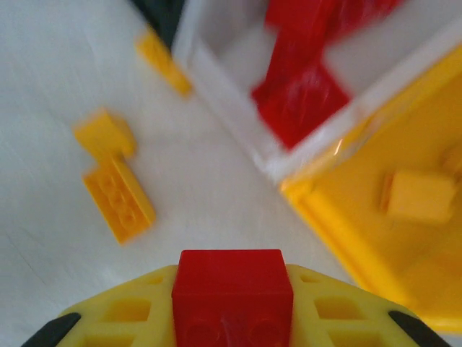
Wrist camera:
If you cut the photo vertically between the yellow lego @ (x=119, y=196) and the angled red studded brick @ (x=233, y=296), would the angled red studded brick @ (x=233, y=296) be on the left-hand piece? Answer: no
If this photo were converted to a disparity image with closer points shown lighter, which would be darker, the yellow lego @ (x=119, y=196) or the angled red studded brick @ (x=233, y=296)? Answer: the yellow lego
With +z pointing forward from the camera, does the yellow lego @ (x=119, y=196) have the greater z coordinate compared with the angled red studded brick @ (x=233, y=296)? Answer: yes
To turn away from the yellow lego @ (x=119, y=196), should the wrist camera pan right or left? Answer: right
